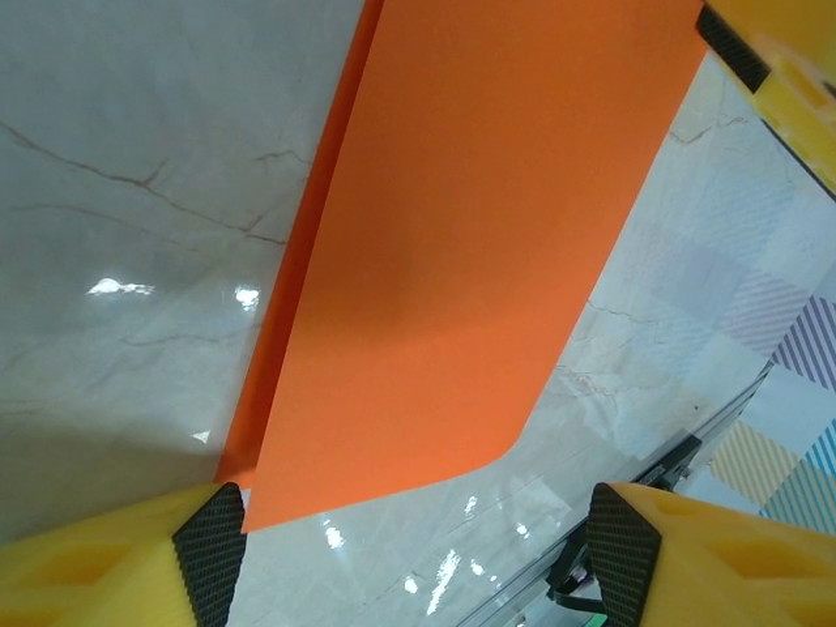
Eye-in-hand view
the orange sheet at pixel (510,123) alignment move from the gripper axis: right 0.7 in; up 2.5 in
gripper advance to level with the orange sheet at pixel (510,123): 1.2 in
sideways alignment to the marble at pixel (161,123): left 1.1 in
